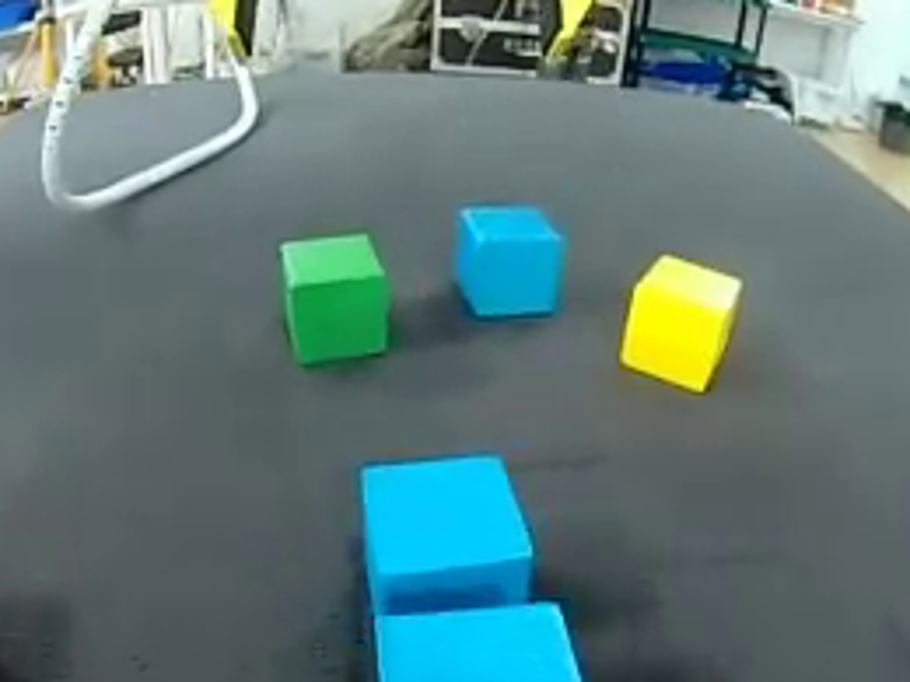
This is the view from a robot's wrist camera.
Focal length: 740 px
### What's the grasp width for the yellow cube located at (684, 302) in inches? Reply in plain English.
The span of the yellow cube located at (684, 302) from edge to edge is 1.3 inches.

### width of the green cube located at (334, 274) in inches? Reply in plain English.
The span of the green cube located at (334, 274) from edge to edge is 1.3 inches.

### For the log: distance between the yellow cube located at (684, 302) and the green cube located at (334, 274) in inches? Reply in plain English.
The 3D distance between the yellow cube located at (684, 302) and the green cube located at (334, 274) comes to 4.3 inches.

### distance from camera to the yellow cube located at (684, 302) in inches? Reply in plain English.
The camera is separated from the yellow cube located at (684, 302) by 8.9 inches.

